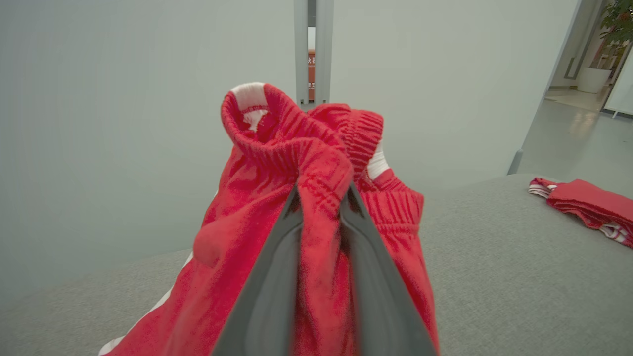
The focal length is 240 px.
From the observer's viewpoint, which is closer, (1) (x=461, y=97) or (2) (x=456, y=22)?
(2) (x=456, y=22)

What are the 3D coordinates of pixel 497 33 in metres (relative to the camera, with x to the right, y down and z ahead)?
(0.538, -0.405, 0.693)

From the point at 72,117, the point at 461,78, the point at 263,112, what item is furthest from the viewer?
the point at 461,78

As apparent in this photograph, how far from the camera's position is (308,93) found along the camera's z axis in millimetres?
590

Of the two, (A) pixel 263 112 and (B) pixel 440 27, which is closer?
(A) pixel 263 112

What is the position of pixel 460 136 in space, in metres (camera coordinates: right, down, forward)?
(0.507, -0.117, 0.839)

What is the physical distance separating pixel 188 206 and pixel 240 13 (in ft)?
1.512

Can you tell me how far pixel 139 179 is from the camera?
1.766 feet

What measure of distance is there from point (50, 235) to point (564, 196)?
1.070m

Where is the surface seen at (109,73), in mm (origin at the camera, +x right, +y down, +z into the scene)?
(-387, -180, 435)

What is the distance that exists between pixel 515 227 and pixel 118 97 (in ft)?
2.461

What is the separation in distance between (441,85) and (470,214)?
0.450 meters

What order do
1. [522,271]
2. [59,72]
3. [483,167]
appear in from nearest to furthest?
[522,271], [59,72], [483,167]

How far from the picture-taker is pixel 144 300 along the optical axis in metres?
0.269

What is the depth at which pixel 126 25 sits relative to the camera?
1.358 feet

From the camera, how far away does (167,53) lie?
456 millimetres

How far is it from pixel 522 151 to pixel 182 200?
51.31 inches

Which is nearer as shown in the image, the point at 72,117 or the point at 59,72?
the point at 59,72

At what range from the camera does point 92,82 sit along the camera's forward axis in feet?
1.414

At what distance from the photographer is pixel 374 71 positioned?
0.610 m

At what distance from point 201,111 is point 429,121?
2.126 ft

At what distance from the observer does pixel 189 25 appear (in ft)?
1.472

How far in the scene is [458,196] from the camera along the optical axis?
475 millimetres
